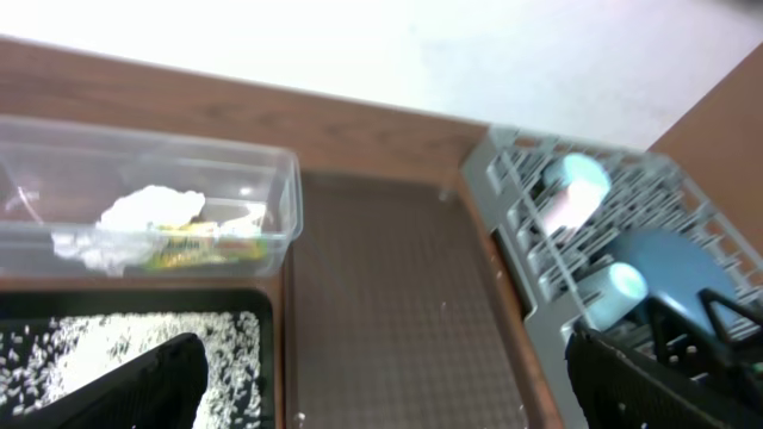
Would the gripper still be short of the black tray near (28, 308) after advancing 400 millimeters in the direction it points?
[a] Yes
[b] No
[b] No
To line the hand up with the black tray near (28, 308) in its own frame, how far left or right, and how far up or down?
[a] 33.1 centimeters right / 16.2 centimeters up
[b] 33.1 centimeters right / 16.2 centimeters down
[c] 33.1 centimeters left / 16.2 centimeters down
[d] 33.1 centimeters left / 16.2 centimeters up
[c] 33.1 centimeters left / 16.2 centimeters down
